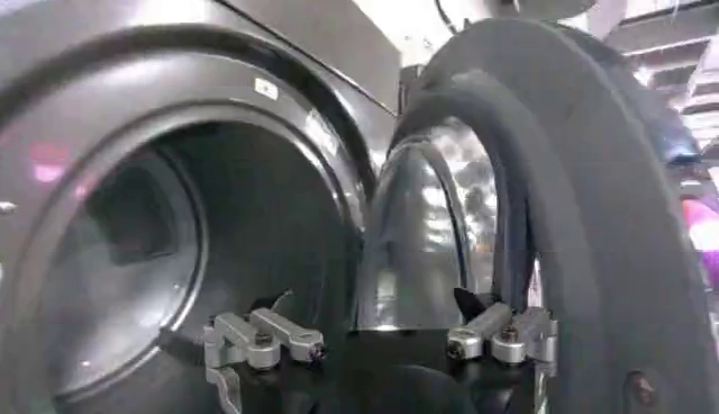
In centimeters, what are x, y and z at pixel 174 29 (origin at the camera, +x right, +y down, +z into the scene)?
(-16.8, -16.4, 33.2)

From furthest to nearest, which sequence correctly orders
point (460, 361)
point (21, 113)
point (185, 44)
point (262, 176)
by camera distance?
point (262, 176) → point (185, 44) → point (21, 113) → point (460, 361)

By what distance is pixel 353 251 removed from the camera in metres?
0.552

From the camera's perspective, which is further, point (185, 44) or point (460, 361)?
point (185, 44)

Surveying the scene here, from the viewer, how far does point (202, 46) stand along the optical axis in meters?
0.361

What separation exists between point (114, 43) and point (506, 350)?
353 millimetres

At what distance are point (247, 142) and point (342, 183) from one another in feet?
0.489

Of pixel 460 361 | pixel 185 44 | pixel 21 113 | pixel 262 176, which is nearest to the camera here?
pixel 460 361

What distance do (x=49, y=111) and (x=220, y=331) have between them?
22.5 cm

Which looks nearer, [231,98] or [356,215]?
[231,98]

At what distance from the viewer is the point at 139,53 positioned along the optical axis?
1.030 ft

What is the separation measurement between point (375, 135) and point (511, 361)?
0.567 meters

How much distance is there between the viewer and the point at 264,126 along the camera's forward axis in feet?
1.436

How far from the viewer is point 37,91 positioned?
0.843 ft

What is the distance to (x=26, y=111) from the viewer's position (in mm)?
251

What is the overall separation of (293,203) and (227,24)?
0.228 meters

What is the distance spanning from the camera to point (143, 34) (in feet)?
1.030

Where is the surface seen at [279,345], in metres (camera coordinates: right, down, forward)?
(-0.032, 0.052, 0.144)

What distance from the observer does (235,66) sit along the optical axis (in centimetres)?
39.3

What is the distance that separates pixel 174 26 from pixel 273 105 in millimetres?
131

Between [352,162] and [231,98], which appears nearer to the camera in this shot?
[231,98]

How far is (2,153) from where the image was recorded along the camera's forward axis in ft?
0.787

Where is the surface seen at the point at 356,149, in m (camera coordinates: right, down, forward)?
(-0.006, -0.094, 0.559)
